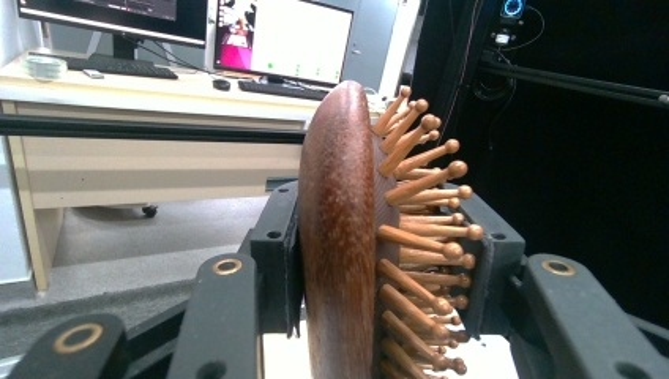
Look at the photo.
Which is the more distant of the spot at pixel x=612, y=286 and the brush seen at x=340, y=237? spot at pixel x=612, y=286
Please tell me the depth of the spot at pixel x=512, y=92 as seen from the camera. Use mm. 1266
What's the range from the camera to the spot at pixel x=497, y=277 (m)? 0.080
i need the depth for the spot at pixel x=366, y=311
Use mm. 71
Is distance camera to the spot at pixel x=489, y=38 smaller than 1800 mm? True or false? True.
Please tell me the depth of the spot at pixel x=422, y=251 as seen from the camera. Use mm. 88
